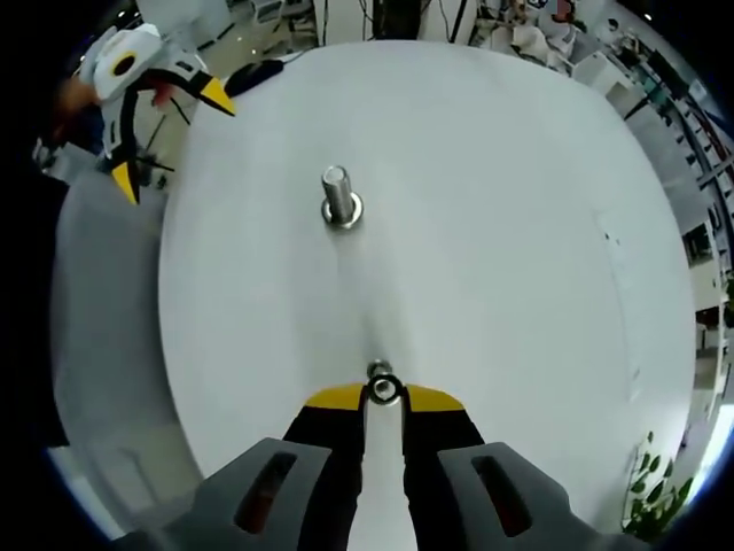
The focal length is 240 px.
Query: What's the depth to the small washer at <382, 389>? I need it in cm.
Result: 12.2 cm.
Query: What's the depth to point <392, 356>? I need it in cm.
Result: 19.3 cm.
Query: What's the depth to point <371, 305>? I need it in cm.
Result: 20.2 cm.
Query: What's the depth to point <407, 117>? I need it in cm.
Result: 25.1 cm.
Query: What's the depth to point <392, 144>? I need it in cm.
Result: 24.0 cm.
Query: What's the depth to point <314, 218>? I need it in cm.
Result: 21.9 cm.
